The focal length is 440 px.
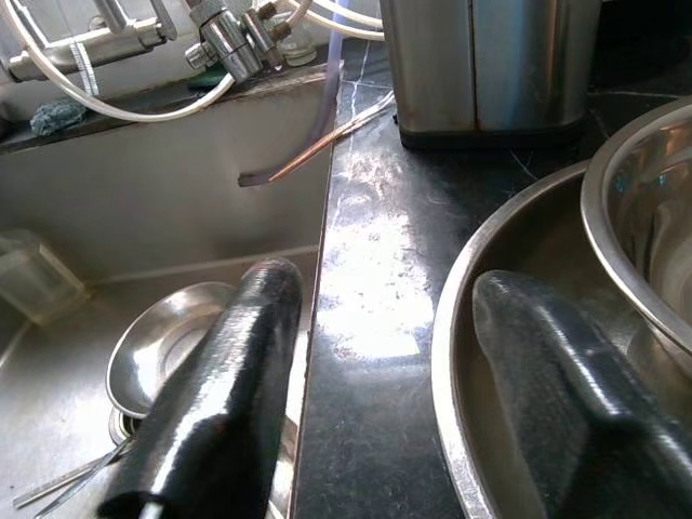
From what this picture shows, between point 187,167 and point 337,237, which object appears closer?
point 337,237

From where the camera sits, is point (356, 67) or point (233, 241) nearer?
point (356, 67)

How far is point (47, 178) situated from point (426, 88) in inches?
19.64

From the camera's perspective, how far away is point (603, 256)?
11.3cm

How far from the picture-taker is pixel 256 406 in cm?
6.2

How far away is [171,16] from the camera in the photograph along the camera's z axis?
428mm

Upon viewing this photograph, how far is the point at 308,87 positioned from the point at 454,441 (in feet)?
1.288

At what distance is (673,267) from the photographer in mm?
143

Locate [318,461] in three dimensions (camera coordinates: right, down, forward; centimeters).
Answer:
(-0.9, 7.1, 14.6)

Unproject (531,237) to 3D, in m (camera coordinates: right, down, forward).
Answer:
(0.070, -0.006, 0.162)

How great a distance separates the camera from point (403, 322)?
178 millimetres

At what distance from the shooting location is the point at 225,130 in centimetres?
47.1

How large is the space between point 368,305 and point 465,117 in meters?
0.127

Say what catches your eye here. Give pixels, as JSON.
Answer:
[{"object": "large steel basin", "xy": [476, 358]}]

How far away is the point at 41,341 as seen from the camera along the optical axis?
0.588 metres

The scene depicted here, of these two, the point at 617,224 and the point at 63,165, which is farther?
the point at 63,165

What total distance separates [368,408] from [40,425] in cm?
51.0

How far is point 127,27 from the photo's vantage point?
0.417 metres
